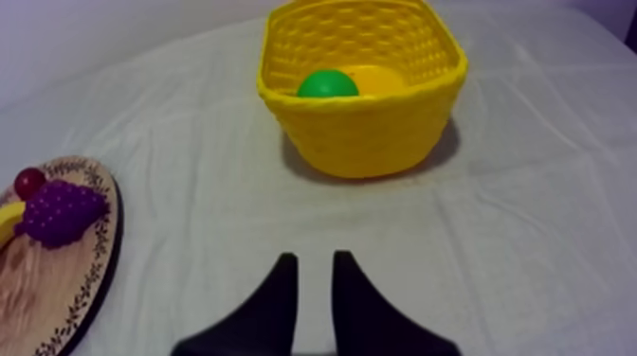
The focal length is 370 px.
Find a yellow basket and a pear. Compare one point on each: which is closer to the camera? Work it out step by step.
Yellow basket: at (365, 133), depth ≈ 28.3 cm
Pear: at (328, 84), depth ≈ 33.9 cm
Depths: 28.3 < 33.9
Answer: yellow basket
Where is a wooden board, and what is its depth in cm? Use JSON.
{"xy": [57, 285], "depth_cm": 28.3}
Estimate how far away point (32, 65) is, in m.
0.520
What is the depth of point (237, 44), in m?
0.540
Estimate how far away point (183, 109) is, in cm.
44.4
